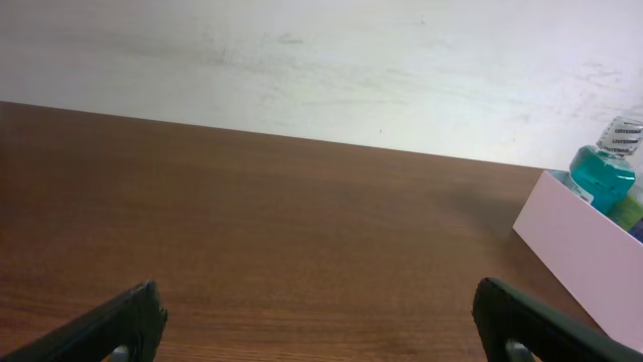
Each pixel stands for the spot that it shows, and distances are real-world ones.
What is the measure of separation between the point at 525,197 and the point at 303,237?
0.399 meters

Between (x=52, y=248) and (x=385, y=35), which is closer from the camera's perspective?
(x=52, y=248)

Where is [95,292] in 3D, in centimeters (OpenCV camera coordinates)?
(-19.4, 9.6, 27.7)

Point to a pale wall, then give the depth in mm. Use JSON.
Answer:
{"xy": [301, 61], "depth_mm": 561}

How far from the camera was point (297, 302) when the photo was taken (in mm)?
298

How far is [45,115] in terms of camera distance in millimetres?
561

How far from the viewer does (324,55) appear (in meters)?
0.556

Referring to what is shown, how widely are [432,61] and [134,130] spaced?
20.67 inches

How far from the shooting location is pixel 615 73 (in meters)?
0.567

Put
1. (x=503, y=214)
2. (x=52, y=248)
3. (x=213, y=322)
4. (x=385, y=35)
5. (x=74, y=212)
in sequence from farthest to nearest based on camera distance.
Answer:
(x=385, y=35)
(x=503, y=214)
(x=74, y=212)
(x=52, y=248)
(x=213, y=322)

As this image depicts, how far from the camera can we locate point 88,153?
47.1cm

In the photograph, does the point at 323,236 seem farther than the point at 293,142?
No

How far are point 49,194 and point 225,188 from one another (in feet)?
0.653

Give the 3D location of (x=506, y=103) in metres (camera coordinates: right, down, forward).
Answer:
(0.340, -0.142, 0.596)

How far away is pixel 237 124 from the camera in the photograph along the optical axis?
61.8 cm

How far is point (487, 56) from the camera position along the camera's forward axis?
0.555 metres

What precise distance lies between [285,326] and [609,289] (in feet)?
1.024

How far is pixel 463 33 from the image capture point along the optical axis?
1.762ft
